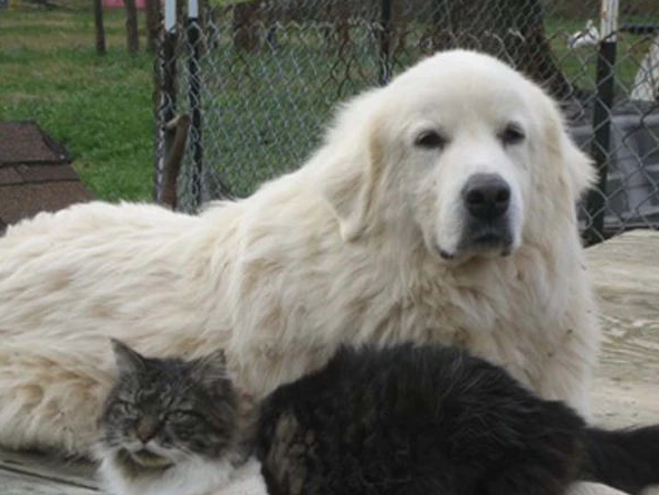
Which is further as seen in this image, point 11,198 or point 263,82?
point 263,82

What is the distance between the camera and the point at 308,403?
2768 millimetres

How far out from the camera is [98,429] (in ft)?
9.78

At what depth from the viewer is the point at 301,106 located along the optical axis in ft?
28.2

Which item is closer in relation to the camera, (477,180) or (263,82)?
(477,180)

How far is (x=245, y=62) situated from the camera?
7.88 m

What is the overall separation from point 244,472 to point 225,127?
6.02 meters

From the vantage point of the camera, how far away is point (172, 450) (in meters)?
2.76

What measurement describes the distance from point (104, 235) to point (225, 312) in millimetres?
570

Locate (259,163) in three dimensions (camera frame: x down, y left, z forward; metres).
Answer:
(-0.53, 0.44, 8.39)

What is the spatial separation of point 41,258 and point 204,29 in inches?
186

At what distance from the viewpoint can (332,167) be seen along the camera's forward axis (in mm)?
3360

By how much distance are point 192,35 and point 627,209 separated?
2.60 metres

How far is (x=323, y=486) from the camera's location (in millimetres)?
2638

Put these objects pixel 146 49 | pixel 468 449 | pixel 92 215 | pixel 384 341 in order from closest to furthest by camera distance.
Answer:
pixel 468 449 < pixel 384 341 < pixel 92 215 < pixel 146 49

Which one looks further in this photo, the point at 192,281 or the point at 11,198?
the point at 11,198

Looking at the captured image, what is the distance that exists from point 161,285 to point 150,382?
25.1 inches

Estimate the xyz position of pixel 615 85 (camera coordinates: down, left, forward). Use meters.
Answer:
(-0.87, -1.54, 7.13)

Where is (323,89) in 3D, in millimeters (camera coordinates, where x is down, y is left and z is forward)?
(-966, 38, 8152)

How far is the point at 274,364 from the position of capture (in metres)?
3.22

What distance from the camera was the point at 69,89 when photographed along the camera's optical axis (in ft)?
52.0

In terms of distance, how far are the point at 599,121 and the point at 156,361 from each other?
12.4 ft

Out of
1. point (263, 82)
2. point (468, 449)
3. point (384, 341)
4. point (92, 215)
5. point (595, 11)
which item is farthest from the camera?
point (595, 11)
